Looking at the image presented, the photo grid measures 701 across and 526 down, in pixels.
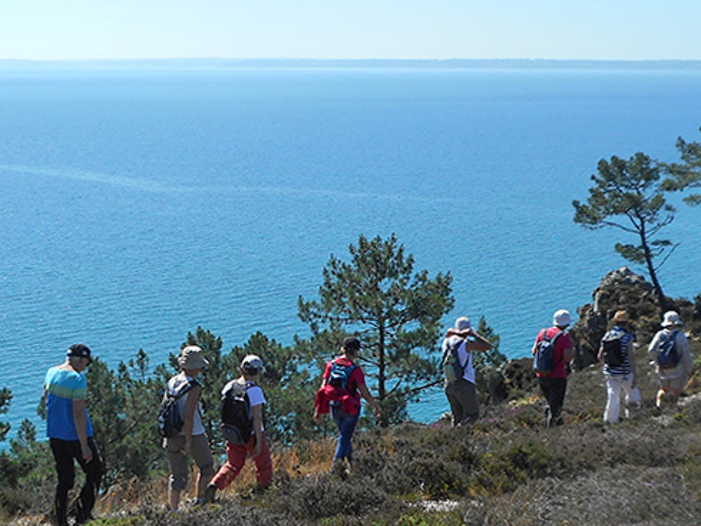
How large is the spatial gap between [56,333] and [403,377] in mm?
24162

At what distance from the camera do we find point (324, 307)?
26129mm

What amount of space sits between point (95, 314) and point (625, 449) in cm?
4204

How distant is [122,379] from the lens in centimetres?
2268

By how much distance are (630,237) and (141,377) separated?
57060mm

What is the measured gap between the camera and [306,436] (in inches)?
845

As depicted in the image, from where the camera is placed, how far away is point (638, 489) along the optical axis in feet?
25.6

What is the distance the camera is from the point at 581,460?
9.53 metres

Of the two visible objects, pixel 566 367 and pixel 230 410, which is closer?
pixel 230 410

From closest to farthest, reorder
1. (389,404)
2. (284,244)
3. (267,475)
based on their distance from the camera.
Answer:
(267,475) < (389,404) < (284,244)

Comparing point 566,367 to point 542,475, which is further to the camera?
point 566,367

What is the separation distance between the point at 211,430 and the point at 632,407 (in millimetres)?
9527

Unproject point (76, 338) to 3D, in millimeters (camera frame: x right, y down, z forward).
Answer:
(-12495, 3463, 45144)

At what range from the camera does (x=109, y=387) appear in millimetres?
21115

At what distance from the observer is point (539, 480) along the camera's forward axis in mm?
8829

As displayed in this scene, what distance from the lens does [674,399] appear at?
48.3 feet

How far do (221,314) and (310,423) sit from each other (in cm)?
2896

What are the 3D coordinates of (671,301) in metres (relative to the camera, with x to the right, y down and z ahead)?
(13.46, 1.62, 41.90)

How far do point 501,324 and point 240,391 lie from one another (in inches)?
1685

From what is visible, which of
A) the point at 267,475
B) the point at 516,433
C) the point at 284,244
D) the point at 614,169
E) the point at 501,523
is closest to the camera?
the point at 501,523

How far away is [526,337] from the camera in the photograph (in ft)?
158

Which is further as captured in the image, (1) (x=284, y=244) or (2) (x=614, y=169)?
(1) (x=284, y=244)

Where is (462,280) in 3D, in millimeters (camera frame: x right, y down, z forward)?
(6743, 1034, 60134)
